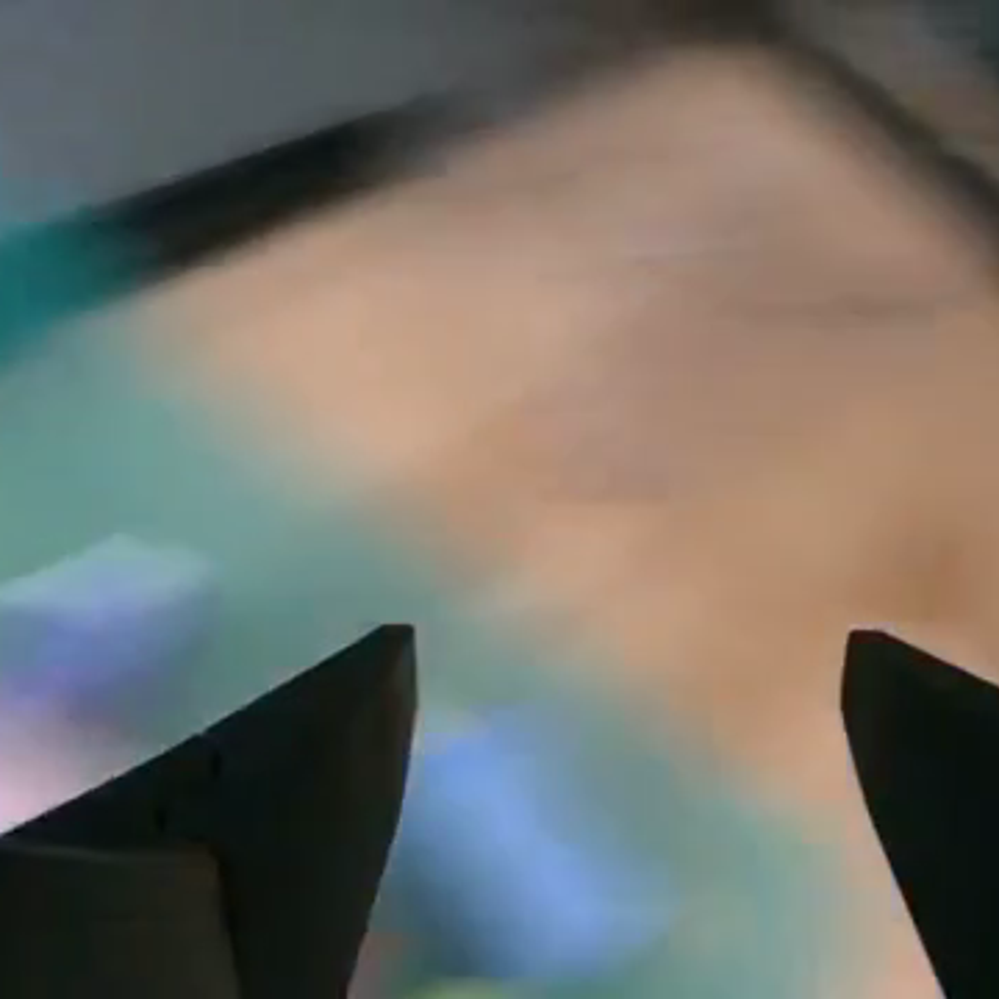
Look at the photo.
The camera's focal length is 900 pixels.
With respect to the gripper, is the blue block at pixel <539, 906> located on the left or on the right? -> Left.
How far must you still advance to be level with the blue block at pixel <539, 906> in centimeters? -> 4.7 centimeters.
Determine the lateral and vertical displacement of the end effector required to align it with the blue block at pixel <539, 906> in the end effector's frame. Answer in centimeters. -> Left: 1.1 centimeters, down: 8.3 centimeters.
